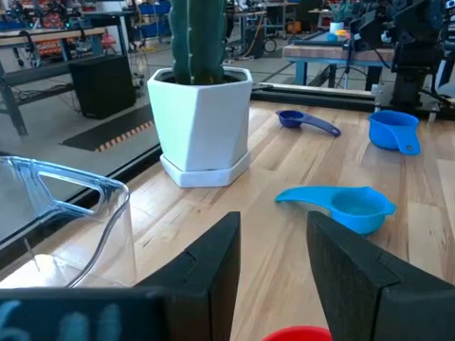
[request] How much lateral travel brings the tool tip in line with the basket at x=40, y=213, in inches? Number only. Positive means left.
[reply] 8.2
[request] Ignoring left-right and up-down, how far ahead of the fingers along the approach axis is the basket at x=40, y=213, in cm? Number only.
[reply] 15.8
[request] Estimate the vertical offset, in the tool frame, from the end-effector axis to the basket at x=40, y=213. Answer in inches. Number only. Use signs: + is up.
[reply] -3.1
